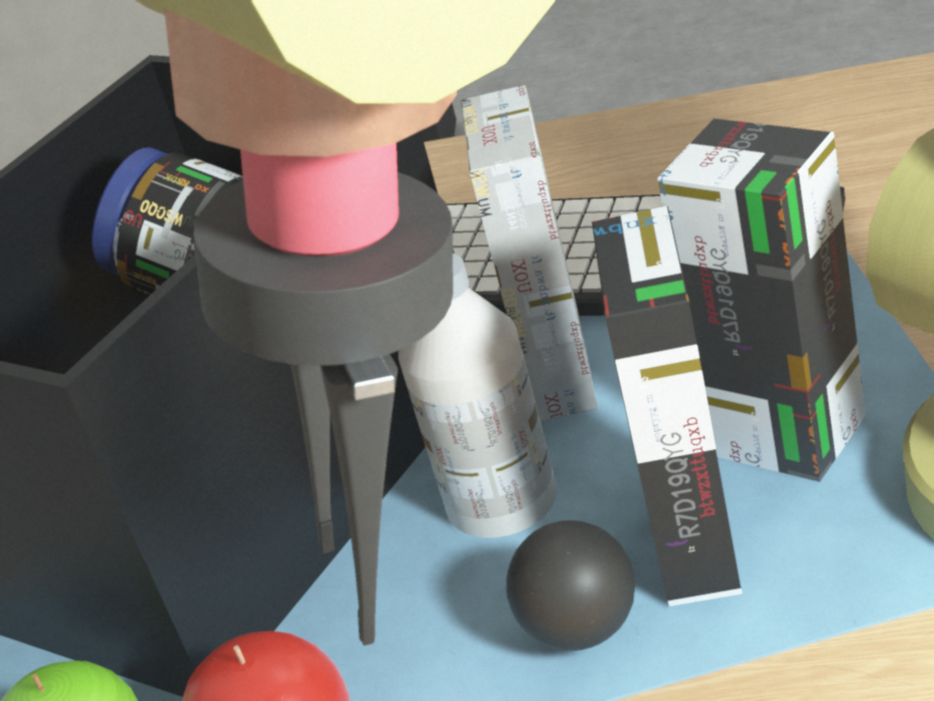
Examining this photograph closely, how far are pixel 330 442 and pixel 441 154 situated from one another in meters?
0.447

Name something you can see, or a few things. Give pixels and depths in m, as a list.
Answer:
- bottle (480, 417): 0.907 m
- ball (570, 585): 0.830 m

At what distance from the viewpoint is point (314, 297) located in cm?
49.1

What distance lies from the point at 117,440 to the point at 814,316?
367 mm

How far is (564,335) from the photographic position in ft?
3.273

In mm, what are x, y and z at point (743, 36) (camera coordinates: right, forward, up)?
(530, 3202, 600)

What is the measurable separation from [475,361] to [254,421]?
12.3 centimetres

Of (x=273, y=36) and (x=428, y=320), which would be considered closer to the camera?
(x=273, y=36)

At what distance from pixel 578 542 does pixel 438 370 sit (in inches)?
4.87

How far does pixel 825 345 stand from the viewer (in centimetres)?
90.2

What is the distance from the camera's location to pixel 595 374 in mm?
1060

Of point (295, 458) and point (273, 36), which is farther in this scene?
point (295, 458)

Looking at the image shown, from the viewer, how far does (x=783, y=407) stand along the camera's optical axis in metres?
0.912

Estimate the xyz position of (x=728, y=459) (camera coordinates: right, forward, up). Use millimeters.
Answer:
(151, 964, -63)

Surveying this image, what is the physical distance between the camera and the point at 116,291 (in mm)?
1064

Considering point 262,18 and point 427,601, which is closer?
point 262,18

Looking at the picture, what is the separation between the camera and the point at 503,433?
91.7cm

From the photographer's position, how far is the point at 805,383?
89.2cm
